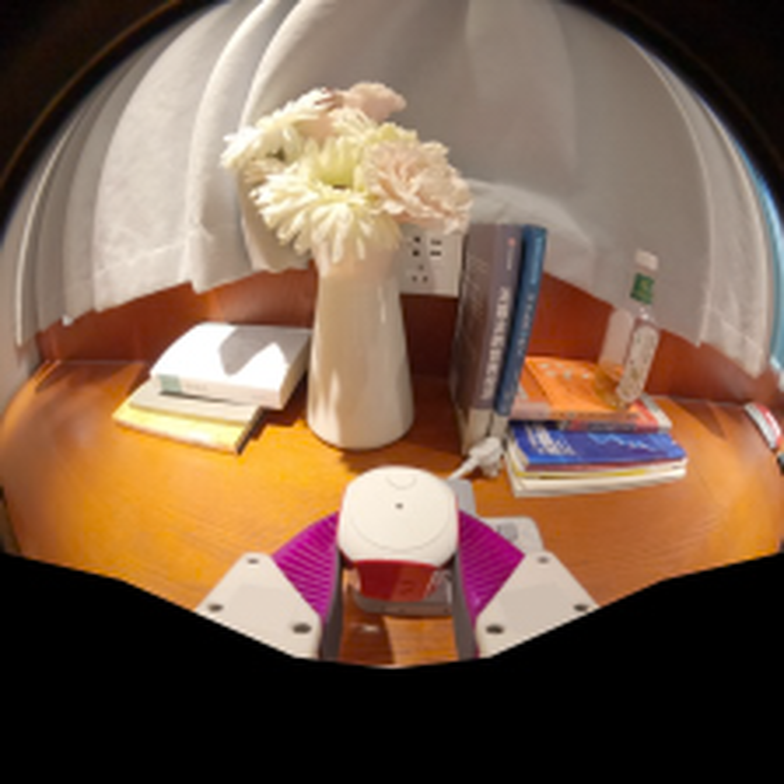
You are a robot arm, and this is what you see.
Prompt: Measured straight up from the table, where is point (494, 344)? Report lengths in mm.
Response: approx. 134 millimetres

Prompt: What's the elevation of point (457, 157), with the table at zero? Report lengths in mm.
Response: approx. 336 millimetres

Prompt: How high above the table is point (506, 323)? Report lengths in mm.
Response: approx. 154 millimetres

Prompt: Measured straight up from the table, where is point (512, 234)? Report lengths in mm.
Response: approx. 231 millimetres

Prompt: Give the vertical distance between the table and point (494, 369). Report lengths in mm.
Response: approx. 110 millimetres

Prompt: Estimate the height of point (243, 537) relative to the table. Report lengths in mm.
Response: approx. 0 millimetres

